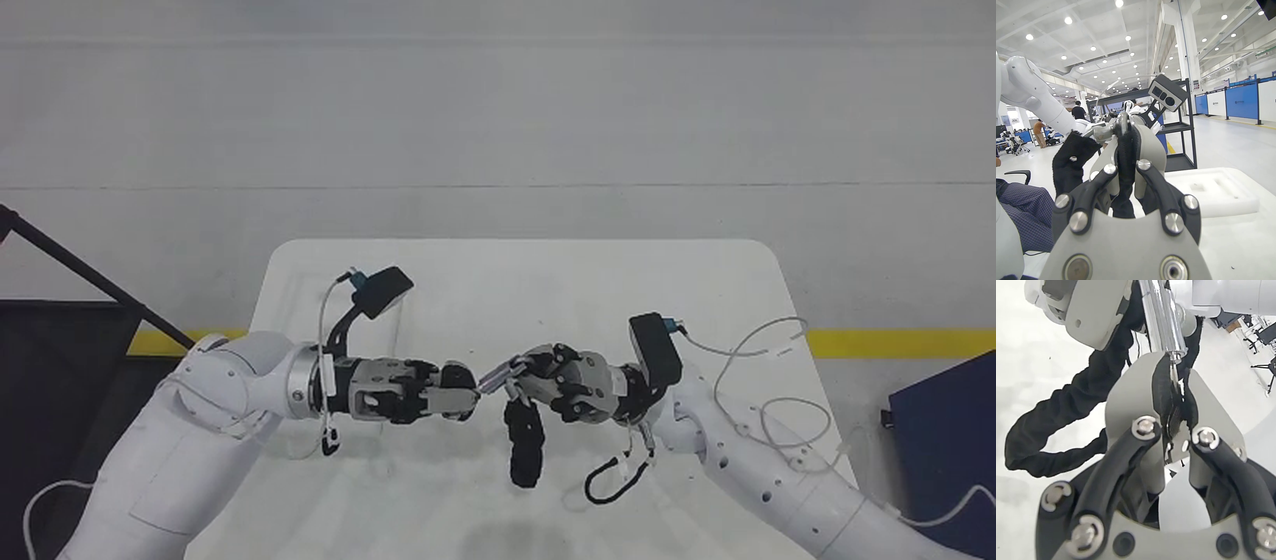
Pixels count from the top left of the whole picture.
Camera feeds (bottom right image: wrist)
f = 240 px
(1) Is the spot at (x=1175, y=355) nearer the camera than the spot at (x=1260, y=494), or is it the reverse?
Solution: The spot at (x=1260, y=494)
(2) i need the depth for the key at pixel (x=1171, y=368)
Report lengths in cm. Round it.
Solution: Around 12 centimetres
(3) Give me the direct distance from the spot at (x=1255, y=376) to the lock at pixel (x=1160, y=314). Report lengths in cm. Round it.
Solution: Around 522 centimetres
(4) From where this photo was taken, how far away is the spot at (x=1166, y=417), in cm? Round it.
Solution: Around 11 centimetres
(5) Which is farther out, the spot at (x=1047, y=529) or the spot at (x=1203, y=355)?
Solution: The spot at (x=1203, y=355)
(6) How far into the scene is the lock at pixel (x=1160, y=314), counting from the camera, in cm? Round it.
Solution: Around 11 centimetres
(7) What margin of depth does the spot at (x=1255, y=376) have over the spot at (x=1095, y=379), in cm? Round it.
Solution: Around 449 centimetres
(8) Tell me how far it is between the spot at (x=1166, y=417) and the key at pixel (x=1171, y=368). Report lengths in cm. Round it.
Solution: Around 2 centimetres
